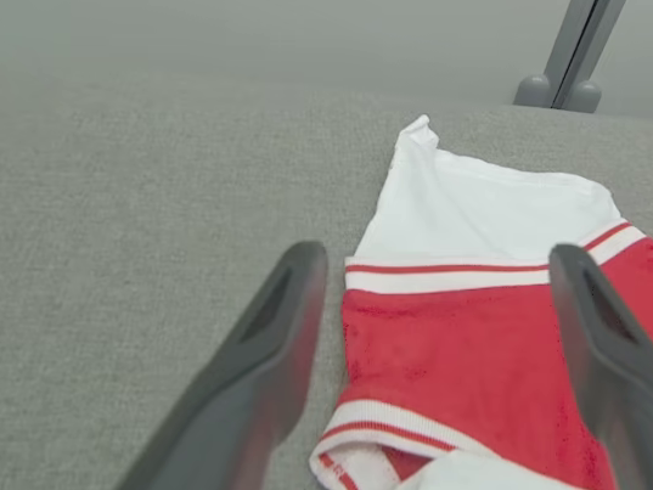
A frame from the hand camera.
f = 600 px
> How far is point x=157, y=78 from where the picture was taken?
16.4 in
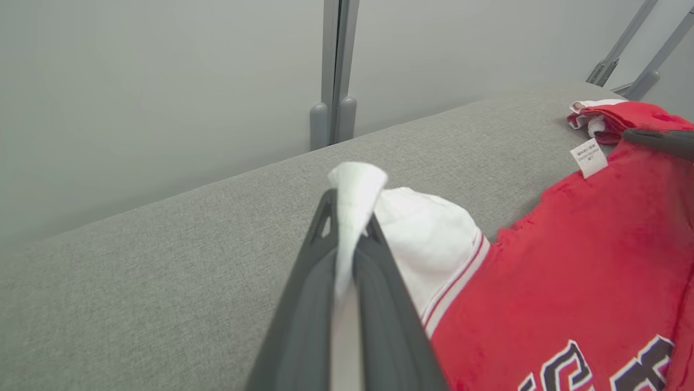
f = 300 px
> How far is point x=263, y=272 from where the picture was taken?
9.5 in
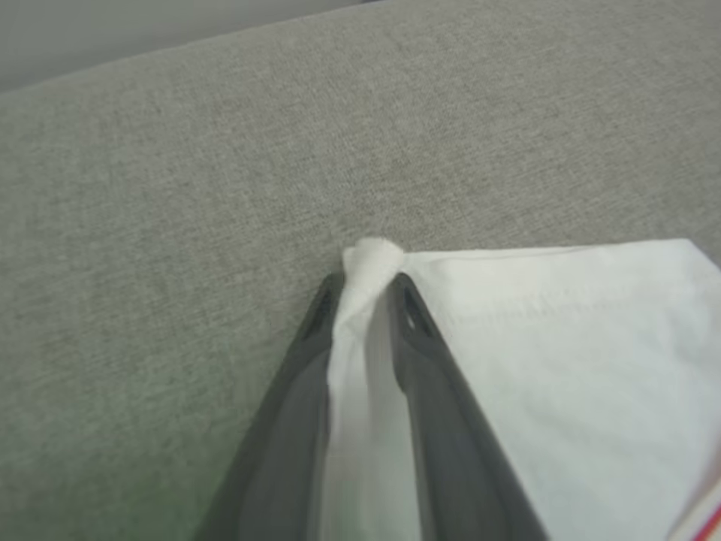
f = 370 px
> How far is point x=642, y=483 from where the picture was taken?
3.5 in
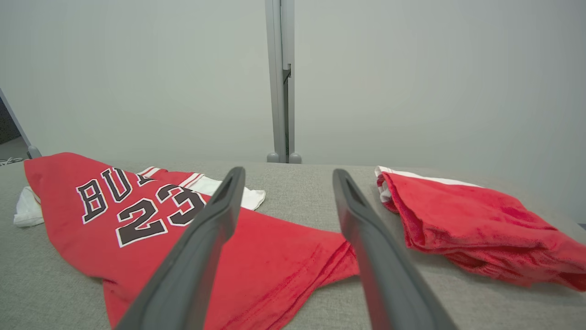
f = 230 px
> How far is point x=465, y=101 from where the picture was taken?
22.4 in
